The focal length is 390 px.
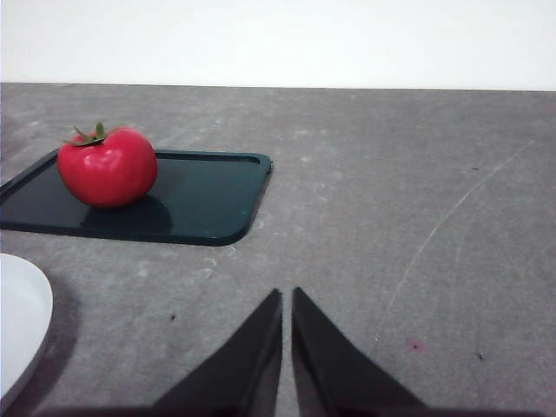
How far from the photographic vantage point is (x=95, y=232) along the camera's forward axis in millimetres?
345

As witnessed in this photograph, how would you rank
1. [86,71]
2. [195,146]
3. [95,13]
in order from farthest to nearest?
[86,71] > [95,13] > [195,146]

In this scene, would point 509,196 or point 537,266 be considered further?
point 509,196

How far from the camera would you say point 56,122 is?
1.920 ft

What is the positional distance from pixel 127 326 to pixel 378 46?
0.57 meters

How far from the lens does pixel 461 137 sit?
50.1cm

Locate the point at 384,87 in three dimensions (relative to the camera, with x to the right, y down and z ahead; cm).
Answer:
(17.2, -20.8, 67.9)

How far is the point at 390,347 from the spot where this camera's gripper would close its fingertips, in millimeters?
149

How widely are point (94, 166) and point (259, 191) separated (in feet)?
0.49

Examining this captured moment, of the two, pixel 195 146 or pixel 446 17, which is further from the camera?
pixel 446 17

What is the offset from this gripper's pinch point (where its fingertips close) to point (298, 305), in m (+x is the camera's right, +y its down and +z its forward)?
(0.003, -0.003, -0.015)

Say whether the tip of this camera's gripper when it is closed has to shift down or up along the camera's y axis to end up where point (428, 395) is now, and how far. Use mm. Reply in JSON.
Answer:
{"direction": "down", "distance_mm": 74}

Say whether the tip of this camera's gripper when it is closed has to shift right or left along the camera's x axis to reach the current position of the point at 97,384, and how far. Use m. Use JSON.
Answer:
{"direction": "left", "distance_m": 0.110}

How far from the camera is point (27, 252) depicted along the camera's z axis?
1.092 feet

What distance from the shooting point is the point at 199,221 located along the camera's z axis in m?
0.36

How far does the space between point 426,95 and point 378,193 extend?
0.33 metres

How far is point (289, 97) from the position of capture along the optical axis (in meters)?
0.66

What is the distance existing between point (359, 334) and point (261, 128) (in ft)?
1.19

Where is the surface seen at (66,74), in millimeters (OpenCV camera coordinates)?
(-414, -253, 747)

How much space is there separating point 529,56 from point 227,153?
512 mm

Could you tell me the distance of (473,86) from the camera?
0.66 metres

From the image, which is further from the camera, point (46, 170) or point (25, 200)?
point (46, 170)

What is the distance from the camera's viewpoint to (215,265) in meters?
0.31

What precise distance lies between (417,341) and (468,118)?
412 millimetres

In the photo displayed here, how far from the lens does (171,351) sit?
247 mm

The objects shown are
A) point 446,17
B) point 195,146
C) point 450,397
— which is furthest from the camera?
point 446,17

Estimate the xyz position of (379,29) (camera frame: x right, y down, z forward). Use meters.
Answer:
(0.151, -0.286, 0.630)
